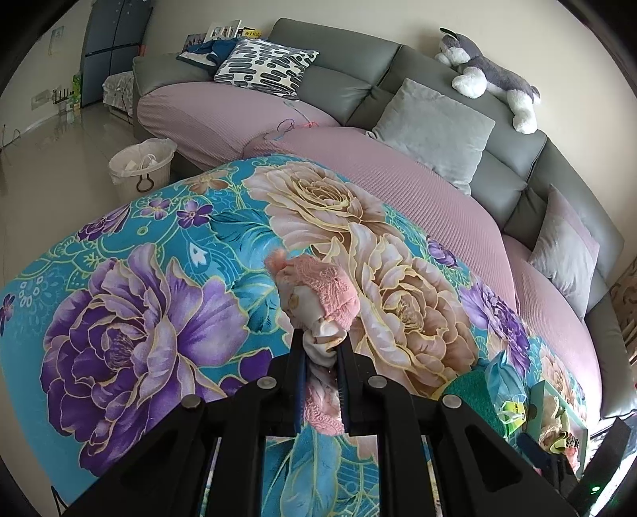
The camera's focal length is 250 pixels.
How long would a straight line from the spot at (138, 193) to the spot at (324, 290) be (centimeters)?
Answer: 77.7 cm
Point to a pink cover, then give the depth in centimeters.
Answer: (397, 167), 58.0 cm
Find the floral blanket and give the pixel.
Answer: (139, 318)
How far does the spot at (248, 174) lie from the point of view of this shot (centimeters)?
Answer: 33.1 cm
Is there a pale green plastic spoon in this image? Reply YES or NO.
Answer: NO
